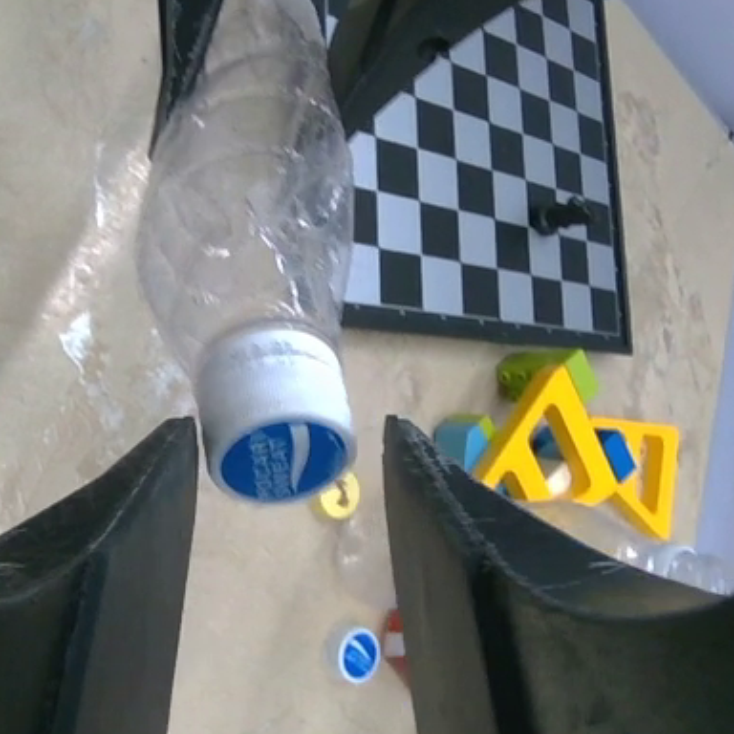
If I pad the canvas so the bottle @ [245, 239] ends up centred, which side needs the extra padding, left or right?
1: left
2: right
1
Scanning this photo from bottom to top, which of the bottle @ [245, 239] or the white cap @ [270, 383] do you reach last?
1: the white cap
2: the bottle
2
